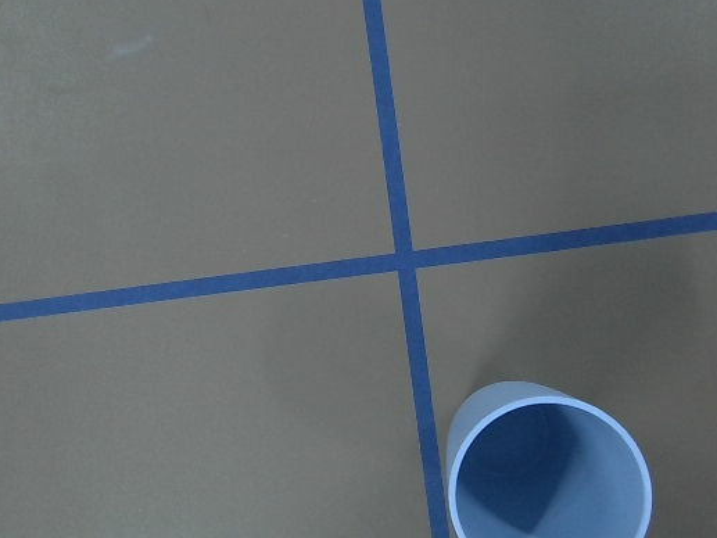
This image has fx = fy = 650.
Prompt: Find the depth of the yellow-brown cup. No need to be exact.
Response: I don't see any yellow-brown cup in this image.

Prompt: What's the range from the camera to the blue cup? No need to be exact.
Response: 32 centimetres

